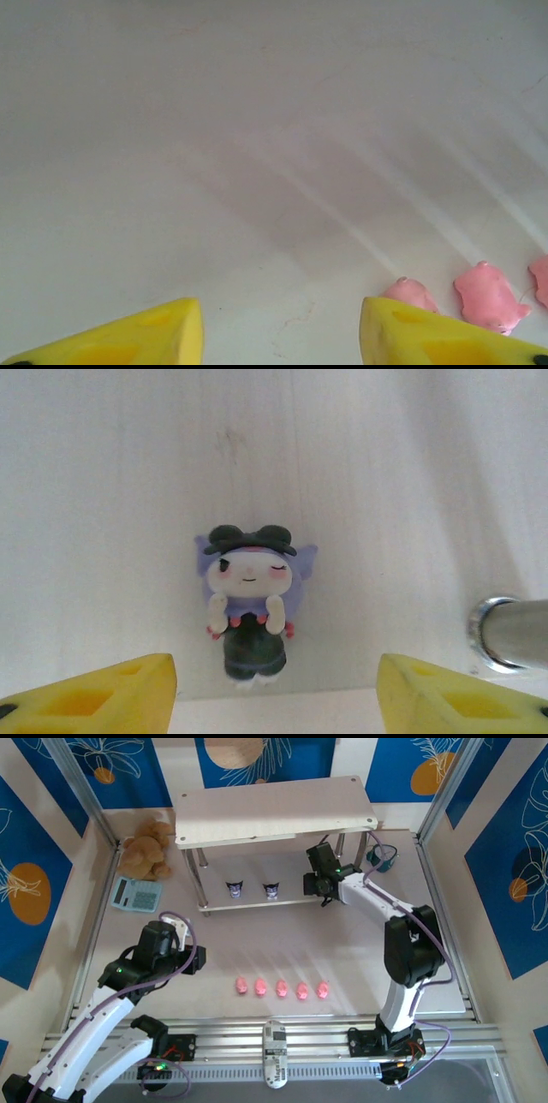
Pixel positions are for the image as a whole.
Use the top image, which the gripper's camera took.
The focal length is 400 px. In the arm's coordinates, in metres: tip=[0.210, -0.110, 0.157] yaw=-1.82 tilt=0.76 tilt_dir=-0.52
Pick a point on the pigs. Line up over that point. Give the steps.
Pigs: pixel (488, 294)
Where the gripper would land: (219, 296)
Gap right in the image ≈ 0.161 m
Gap up in the image ≈ 0.000 m
Image right, in the arm's axes = (cos(yaw), sin(yaw)) = (cos(-1.82), sin(-1.82)) = (-0.247, -0.969)
Image up, in the arm's axes = (-sin(yaw), cos(yaw)) = (0.969, -0.247)
Move = gap right × image right + gap up × image up = 0.161 × (-0.247, -0.969) + 0.000 × (0.969, -0.247) = (-0.040, -0.156) m
Target = tip + move = (0.210, -0.110) + (-0.040, -0.156) = (0.170, -0.266) m
Length of the move = √((-0.040)² + (-0.156)²) = 0.161 m
Lined up before moving (within 0.02 m)? 0.161 ≥ 0.02, so no
